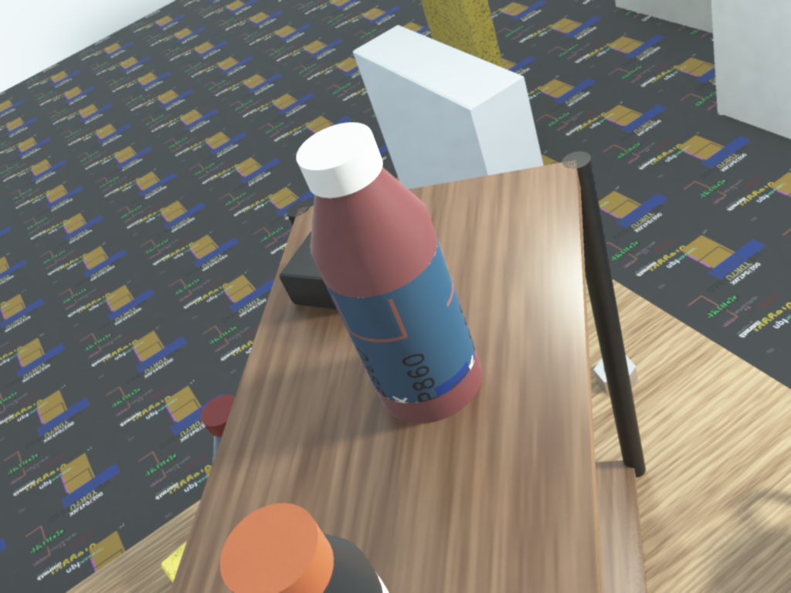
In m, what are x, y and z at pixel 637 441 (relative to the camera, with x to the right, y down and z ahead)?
(0.191, 0.114, 0.663)

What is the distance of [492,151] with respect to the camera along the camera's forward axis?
6.032 ft

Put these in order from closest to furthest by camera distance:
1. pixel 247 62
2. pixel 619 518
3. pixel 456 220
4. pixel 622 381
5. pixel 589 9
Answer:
pixel 456 220
pixel 622 381
pixel 619 518
pixel 589 9
pixel 247 62

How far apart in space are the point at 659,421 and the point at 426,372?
1.401ft

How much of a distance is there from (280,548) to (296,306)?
9.72 inches

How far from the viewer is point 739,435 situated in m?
0.692

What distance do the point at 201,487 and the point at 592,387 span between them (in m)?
1.393

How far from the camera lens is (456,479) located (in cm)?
35.7

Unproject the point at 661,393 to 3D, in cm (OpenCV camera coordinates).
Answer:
(23.6, 8.6, 74.5)

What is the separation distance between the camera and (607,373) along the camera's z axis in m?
0.613

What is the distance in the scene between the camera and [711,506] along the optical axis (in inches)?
25.76

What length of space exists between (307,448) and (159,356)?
207.0 centimetres

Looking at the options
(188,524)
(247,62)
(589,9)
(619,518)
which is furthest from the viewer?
(247,62)

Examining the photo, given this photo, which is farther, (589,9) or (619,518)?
(589,9)

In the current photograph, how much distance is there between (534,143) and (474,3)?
494 millimetres

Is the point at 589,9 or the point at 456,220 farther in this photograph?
the point at 589,9

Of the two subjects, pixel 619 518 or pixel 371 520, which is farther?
pixel 619 518

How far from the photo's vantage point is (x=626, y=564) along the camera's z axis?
62.6 centimetres

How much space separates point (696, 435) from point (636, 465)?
6.5cm

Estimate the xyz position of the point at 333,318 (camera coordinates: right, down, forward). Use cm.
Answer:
(-3.4, 1.2, 45.8)

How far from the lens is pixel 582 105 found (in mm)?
2654

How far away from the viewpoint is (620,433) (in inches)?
25.90

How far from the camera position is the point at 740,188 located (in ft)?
7.069
